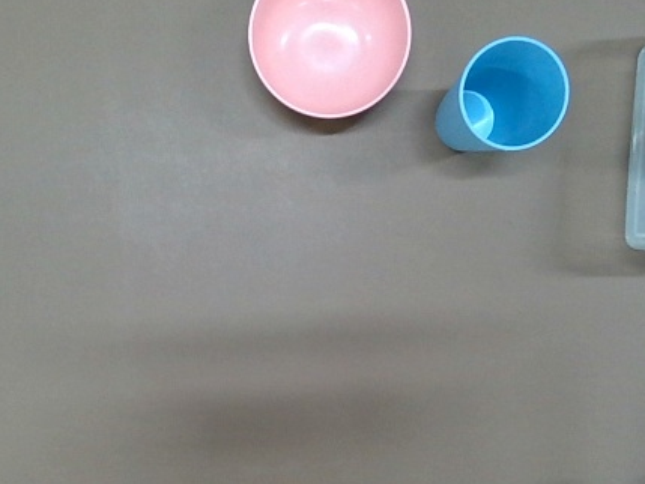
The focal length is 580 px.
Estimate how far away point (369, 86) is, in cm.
51.0
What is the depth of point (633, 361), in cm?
56.2
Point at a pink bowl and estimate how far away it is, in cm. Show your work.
Position in the image: (328, 35)
Endpoints: (248, 34), (411, 34)
Span in pixels = 411 − 248 = 163 px
Actual span ≈ 13.6 cm
Depth = focal length × actual span ÷ span in pixels = 580 × 13.6 ÷ 163 = 48.4 cm
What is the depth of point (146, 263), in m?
0.553
